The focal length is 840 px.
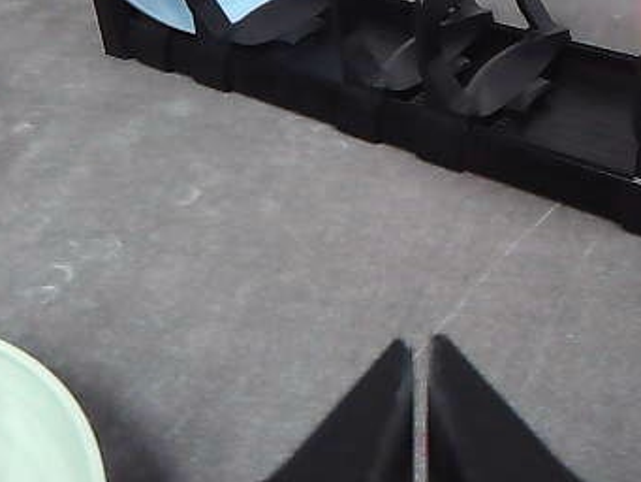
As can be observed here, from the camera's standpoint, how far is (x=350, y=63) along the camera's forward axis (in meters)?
0.397

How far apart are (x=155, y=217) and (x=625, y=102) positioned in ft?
0.755

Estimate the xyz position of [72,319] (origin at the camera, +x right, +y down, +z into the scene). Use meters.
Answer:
(-0.088, 0.027, 0.320)

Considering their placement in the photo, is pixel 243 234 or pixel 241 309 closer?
pixel 241 309

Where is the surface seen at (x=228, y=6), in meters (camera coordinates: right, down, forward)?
(-0.052, -0.132, 0.475)

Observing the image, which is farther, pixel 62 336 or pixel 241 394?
pixel 62 336

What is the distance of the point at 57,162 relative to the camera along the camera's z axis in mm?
405

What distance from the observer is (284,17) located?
0.473 m

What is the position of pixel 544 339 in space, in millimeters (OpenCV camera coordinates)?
(77, 34, 290)

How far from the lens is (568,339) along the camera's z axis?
289 mm

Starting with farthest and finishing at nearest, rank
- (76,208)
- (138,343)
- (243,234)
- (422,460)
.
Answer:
(76,208) → (243,234) → (138,343) → (422,460)

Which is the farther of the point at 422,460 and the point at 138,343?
the point at 138,343

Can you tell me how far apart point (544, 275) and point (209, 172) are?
0.521 ft

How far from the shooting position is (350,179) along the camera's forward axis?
376 millimetres

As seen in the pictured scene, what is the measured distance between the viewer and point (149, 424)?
0.278 m

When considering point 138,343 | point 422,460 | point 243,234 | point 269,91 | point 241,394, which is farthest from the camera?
point 269,91

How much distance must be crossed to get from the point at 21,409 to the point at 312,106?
8.15 inches

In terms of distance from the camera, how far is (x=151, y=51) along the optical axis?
18.52 inches

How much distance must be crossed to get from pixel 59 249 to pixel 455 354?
0.875 feet

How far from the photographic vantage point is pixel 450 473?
0.097 m

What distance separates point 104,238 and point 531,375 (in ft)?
0.589

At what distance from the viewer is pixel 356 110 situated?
395 millimetres

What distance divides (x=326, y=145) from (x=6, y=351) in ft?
0.589
